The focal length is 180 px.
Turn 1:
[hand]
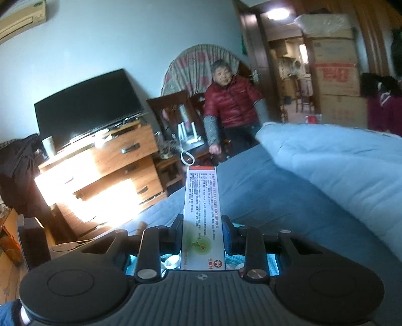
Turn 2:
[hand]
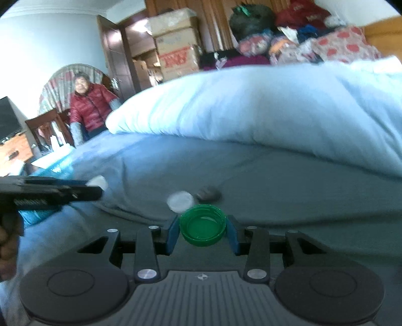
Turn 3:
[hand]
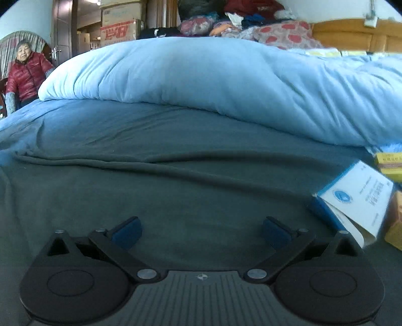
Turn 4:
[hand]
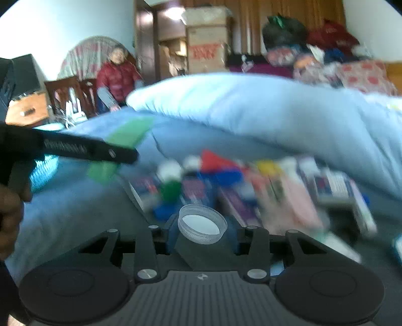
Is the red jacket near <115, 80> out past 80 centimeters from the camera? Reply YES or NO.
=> YES.
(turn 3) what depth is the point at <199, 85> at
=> That's 39.0 centimeters.
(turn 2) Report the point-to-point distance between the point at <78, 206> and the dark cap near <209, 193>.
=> Just about 27.8 centimeters.
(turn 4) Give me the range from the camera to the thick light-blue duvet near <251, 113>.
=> About 54.1 centimeters from the camera.
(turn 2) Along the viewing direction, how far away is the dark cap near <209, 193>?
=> I'd say 30.6 centimeters.
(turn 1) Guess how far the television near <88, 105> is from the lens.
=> The depth is 123.6 centimeters.
